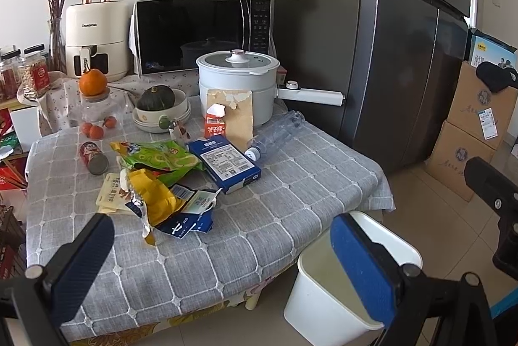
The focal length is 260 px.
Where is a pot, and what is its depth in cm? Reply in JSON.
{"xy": [237, 80], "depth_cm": 62.9}
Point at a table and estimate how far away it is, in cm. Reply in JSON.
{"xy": [274, 214], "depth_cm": 45.2}
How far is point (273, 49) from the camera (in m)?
0.94
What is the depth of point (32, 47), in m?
0.77
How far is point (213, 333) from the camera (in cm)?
50.6
